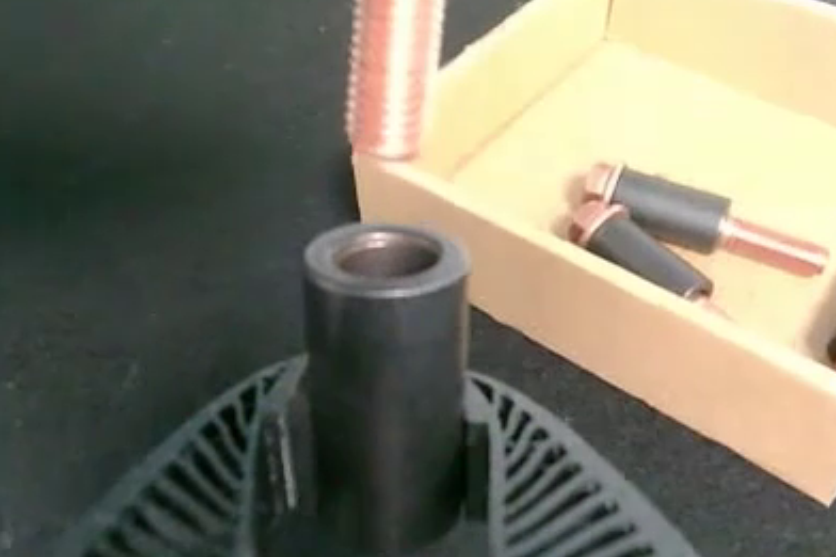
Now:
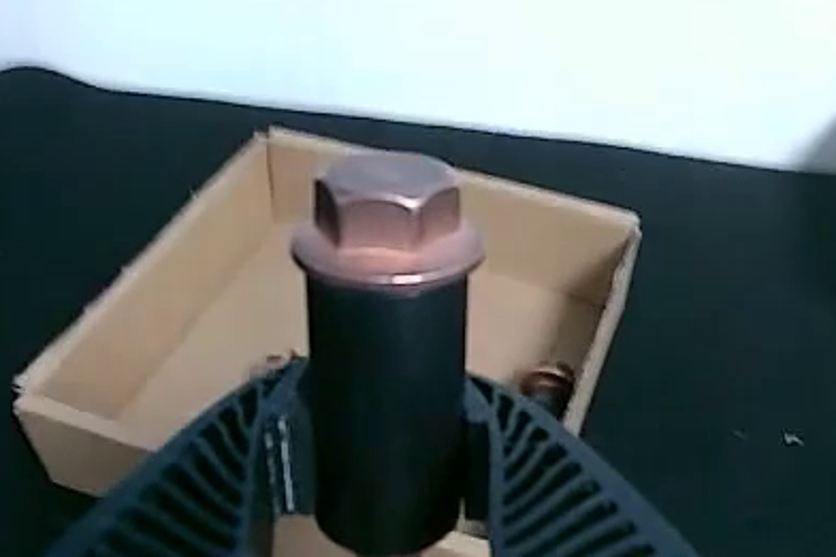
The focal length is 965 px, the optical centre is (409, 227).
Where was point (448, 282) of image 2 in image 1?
moved
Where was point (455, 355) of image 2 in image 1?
on the gripper
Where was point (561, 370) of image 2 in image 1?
out of view
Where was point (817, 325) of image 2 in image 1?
out of view
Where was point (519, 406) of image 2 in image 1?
on the gripper
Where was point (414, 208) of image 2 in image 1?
moved
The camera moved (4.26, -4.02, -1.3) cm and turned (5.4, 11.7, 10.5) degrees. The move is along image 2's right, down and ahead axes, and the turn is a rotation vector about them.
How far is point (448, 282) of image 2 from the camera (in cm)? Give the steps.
Match in image 1: it moved, so can't triangulate
Depth ≈ 11.2 cm
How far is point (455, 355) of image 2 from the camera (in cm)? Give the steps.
Match in image 1: it moves with the camera, so can't triangulate
Depth ≈ 11.8 cm
